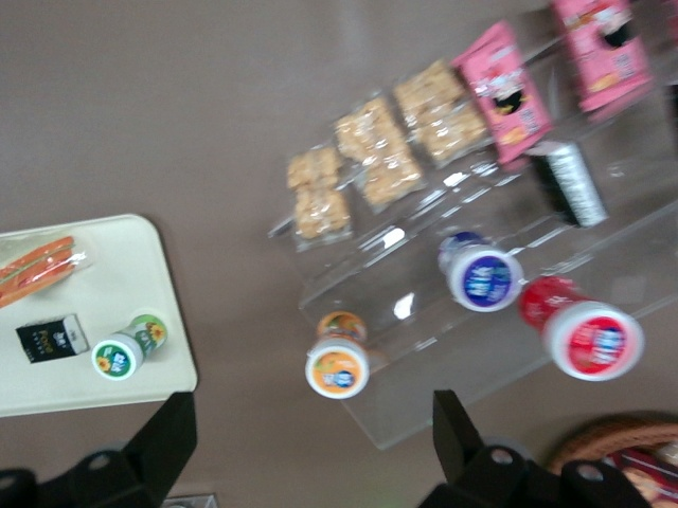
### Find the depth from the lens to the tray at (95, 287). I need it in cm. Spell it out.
fifty-five centimetres

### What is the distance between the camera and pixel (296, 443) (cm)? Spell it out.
fifty-nine centimetres

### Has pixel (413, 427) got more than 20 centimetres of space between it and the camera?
yep

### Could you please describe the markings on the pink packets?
The pink packets have a printed design with a dark, rounded shape and some yellowish and white patches.

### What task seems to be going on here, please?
A two-fingered gripper seems to be moving snacks and small containers between a clear stand and a tray.

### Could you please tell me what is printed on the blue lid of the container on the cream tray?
The container on the cream tray actually has a white lid with a green round label, not a blue lid.

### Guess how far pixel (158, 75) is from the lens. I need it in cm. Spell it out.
forty-seven centimetres

